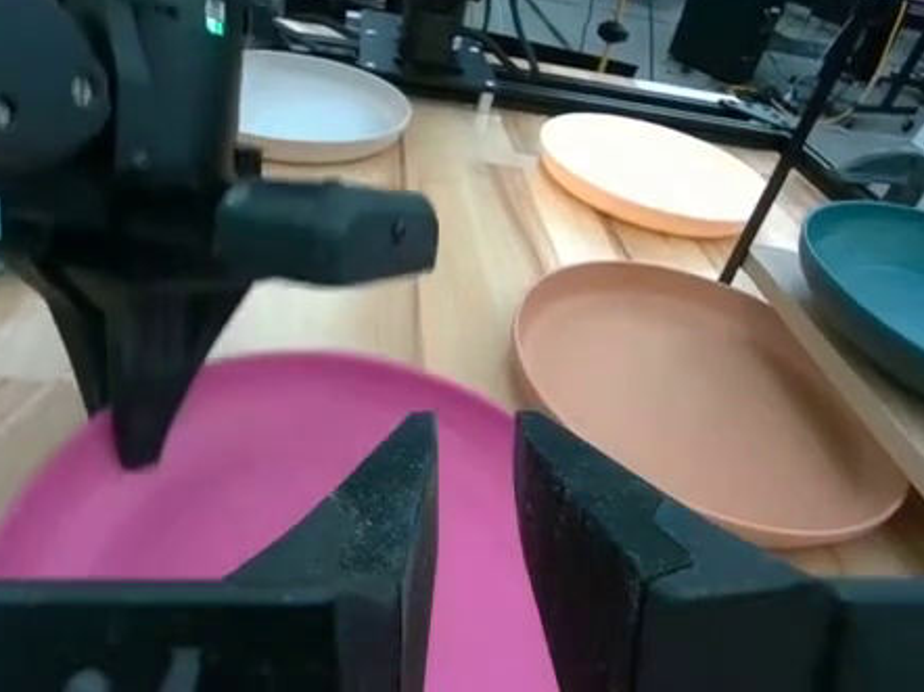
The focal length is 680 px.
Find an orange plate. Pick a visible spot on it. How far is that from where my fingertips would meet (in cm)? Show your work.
Where the fingertips would meet: at (485, 436), depth: about 10.9 cm
Orange plate: at (665, 364), depth: about 35.4 cm
Forward = object depth - fingertip depth = 35.4 - 10.9 = 24.5 cm
Right of the fingertips: about 11.8 cm
Down from the fingertips: about 0.4 cm
Straight-line distance = sqrt(forward^2 + right^2 + down^2) = sqrt(24.5^2 + 11.8^2 + 0.4^2) = 27.2 cm
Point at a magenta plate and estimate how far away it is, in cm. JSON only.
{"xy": [285, 419], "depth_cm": 25.7}
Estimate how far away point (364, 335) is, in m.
0.328
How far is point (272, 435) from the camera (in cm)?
25.2
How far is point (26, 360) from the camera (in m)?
0.276
